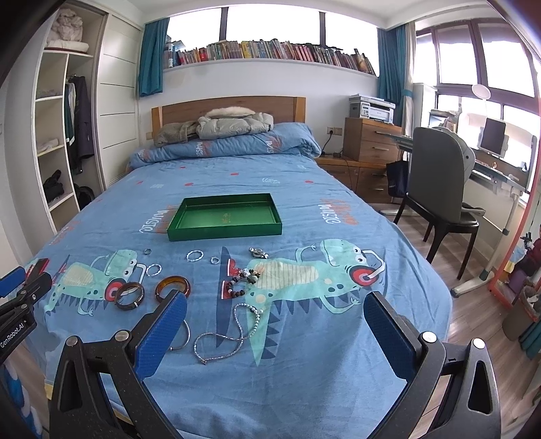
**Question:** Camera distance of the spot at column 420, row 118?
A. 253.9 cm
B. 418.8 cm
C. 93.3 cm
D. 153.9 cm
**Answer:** D

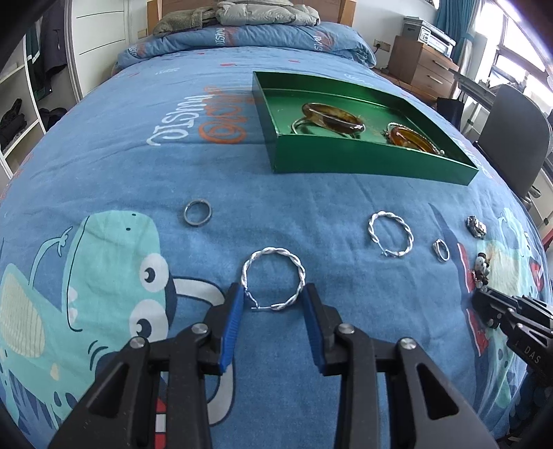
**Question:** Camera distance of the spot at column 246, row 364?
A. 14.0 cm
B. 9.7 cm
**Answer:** B

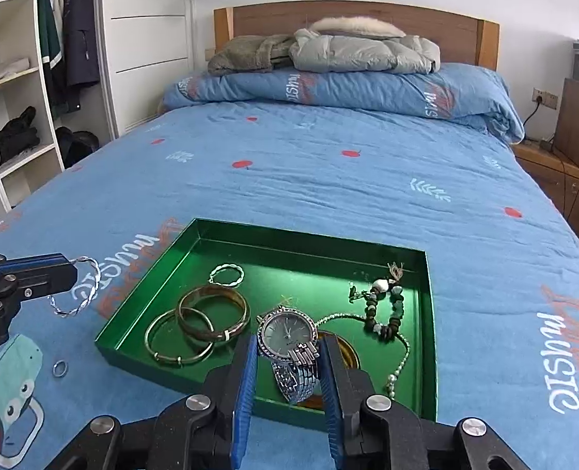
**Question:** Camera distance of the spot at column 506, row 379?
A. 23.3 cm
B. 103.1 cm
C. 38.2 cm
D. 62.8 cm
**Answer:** A

